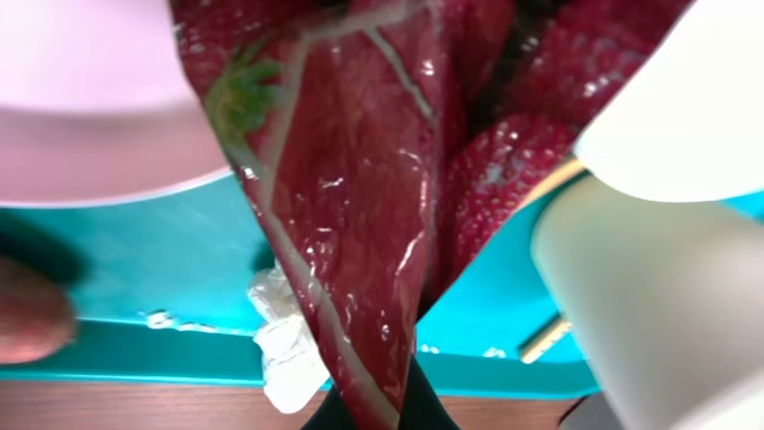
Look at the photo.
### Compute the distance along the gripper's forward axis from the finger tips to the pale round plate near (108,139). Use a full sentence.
The remaining forward travel before the fingers are even with the pale round plate near (108,139) is 0.022 m.

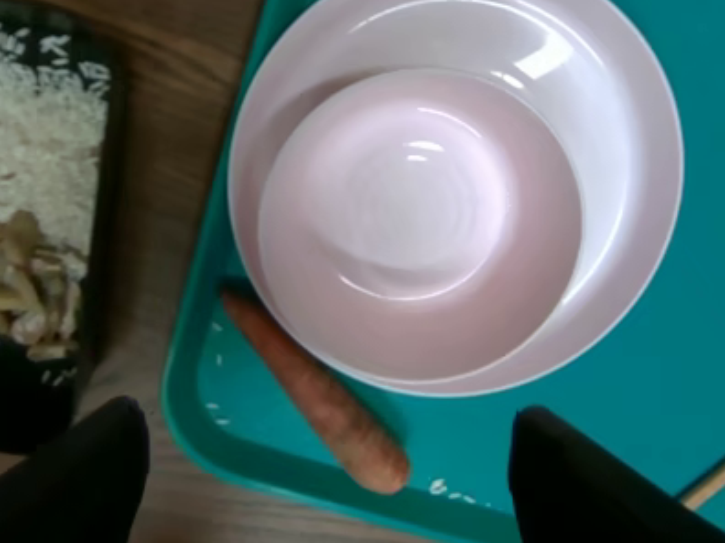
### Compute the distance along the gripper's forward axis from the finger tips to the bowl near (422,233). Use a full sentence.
The remaining forward travel before the fingers are even with the bowl near (422,233) is 0.164 m.

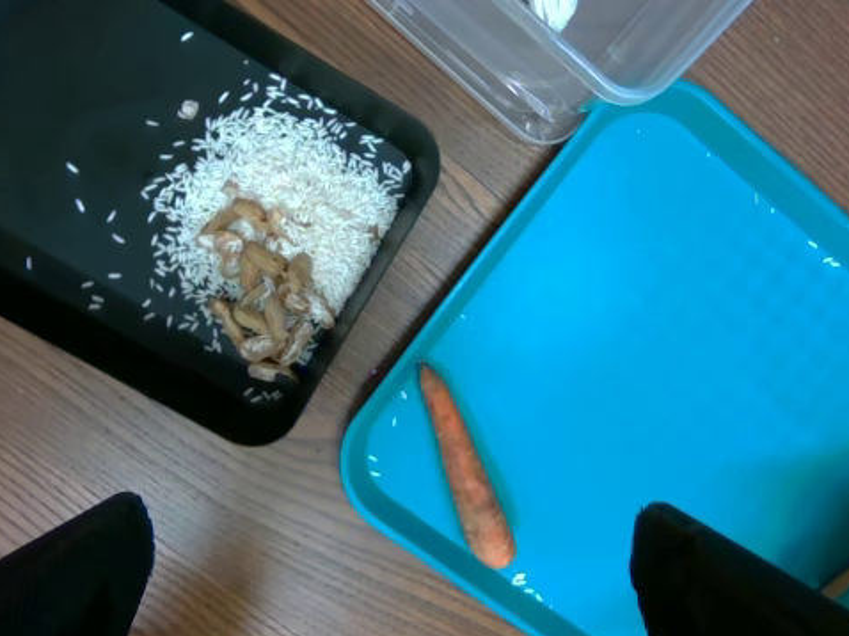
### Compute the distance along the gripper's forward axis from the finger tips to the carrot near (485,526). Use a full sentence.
The remaining forward travel before the fingers are even with the carrot near (485,526) is 0.168 m.

